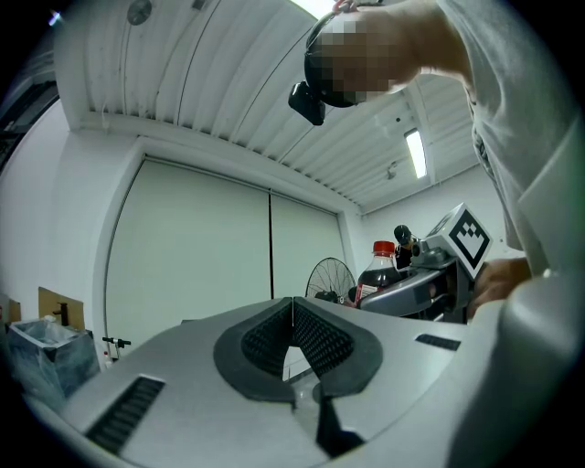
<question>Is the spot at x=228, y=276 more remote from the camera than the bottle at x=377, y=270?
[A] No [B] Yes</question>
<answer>[B]</answer>
